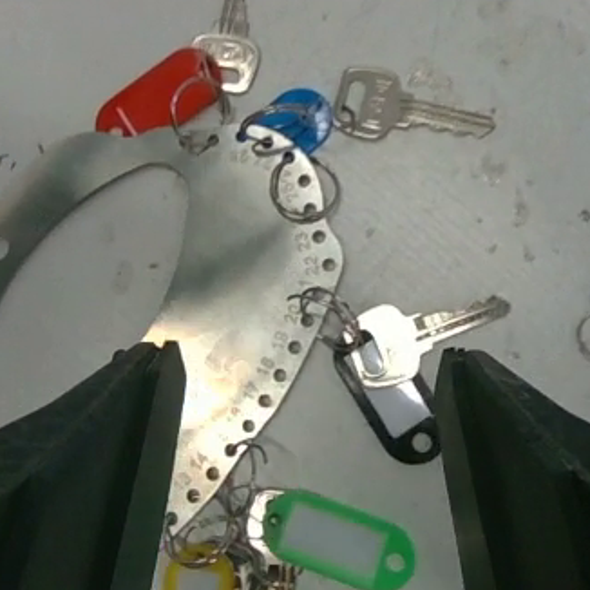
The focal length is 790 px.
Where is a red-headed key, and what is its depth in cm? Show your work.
Location: (176, 89)
Endpoints: (112, 132), (214, 64)
Apparent size = √((214 − 112)² + (132 − 64)²) = 123 px
True size ≈ 4.3 cm
Depth = focal length × true size / apparent size = 790 × 4.3 / 123 = 27.6 cm
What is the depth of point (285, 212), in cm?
26.1
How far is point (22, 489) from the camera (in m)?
0.078
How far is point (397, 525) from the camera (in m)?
0.245
